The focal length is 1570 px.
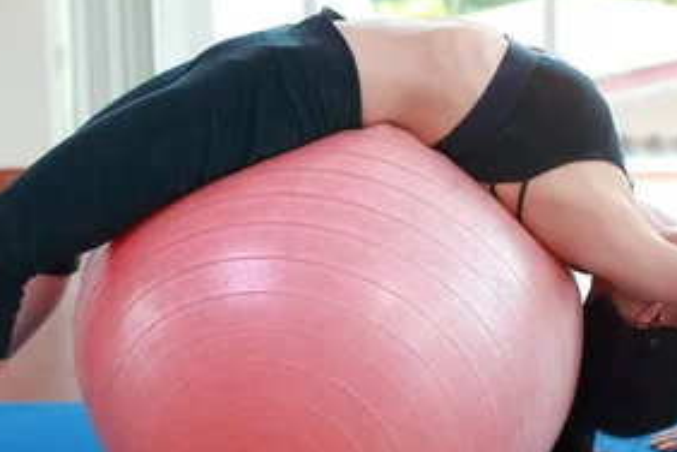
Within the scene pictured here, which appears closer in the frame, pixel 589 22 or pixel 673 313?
pixel 673 313

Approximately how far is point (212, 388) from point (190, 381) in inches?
1.3

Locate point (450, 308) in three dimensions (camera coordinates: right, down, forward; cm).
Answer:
(15, 11, 214)

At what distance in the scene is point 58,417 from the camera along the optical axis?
2971 mm

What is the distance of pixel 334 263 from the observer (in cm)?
212

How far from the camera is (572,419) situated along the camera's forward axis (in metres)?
2.47

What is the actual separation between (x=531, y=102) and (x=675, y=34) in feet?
12.4

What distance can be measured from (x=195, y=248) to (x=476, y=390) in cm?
43

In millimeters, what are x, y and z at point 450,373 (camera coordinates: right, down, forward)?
(151, 201, 2132)

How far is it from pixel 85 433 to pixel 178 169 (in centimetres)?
85

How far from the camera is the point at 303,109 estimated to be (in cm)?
224

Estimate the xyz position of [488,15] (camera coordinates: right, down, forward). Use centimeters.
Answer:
(56, -79, 590)

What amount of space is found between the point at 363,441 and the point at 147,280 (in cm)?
38

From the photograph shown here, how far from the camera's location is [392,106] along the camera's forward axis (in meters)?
2.30

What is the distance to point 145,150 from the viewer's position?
2.20 metres

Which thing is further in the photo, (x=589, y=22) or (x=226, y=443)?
(x=589, y=22)

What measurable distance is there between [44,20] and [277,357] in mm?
3504

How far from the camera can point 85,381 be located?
2.32 metres

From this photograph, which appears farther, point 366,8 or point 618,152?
point 366,8

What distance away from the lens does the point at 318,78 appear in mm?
2254

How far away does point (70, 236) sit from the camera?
222 cm
